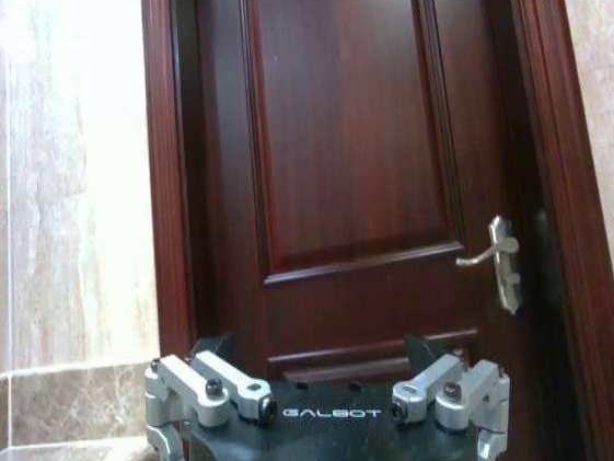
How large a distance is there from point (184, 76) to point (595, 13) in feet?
2.723

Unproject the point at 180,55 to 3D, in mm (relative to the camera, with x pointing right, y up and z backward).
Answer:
(-292, 304, -812)

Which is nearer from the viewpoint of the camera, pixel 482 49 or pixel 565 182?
pixel 565 182

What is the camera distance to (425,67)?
2.622ft

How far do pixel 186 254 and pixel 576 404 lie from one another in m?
0.746

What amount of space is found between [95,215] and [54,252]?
12.2cm

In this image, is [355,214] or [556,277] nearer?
[556,277]

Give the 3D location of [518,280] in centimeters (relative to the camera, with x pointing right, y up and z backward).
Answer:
(41.7, -7.4, -70.5)

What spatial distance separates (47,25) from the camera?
2.912 feet

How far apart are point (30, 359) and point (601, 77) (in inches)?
48.78

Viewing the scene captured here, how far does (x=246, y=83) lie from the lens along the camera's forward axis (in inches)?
34.57

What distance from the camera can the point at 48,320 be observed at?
80.1 cm

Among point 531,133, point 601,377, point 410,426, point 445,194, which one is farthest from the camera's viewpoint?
point 445,194

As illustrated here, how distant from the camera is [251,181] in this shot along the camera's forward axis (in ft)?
2.798

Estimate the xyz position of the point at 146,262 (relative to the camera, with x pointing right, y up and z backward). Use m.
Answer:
(-0.351, -0.051, -0.776)

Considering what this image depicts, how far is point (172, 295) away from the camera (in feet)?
2.406

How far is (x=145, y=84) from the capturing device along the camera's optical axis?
32.49 inches

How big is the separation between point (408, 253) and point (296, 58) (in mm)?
438

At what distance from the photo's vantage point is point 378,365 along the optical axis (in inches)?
30.38

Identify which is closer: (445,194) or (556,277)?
(556,277)

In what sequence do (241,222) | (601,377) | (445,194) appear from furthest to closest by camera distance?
(241,222) > (445,194) > (601,377)

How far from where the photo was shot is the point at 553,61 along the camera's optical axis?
2.098 ft

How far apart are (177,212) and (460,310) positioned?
61.2 cm
